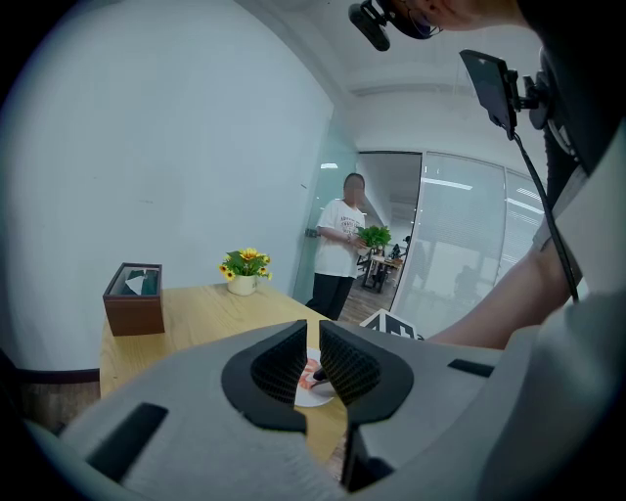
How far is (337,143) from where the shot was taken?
4.689 feet

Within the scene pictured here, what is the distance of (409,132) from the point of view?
4.868 ft

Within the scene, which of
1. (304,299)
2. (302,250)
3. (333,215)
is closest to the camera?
(333,215)

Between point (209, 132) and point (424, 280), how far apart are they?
7.529ft

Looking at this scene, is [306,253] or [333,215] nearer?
[333,215]

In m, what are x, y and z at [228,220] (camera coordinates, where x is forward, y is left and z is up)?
(0.806, 0.507, 0.168)

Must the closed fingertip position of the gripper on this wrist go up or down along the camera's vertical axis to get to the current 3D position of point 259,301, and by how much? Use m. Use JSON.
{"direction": "down", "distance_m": 0.143}

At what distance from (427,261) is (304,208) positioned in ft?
4.973

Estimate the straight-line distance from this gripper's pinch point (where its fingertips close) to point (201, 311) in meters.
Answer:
0.425

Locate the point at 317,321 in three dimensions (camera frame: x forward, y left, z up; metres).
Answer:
(0.479, -0.015, -0.253)

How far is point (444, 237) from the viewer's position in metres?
1.363

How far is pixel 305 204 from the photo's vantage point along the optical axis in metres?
1.304

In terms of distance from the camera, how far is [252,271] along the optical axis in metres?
0.529

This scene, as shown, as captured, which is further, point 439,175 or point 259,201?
point 439,175

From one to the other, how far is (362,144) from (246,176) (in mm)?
1857

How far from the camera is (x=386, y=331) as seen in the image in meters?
0.157

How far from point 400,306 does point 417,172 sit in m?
1.804

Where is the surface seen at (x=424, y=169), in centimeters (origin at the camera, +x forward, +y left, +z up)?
(143.8, -136.9, 97.5)

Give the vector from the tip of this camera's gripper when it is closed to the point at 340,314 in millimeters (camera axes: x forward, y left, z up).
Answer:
(1844, -384, -879)

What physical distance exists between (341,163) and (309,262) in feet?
3.999

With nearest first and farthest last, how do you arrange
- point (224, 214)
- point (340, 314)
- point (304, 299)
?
point (224, 214)
point (304, 299)
point (340, 314)

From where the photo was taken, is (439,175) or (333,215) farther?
(439,175)

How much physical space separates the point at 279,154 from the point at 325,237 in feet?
2.391

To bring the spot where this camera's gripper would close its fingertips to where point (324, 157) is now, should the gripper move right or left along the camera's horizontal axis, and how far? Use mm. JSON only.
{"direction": "right", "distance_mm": 104}

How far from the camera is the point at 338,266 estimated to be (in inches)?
46.82

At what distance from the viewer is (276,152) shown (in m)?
0.928

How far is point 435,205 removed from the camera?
1.401 m
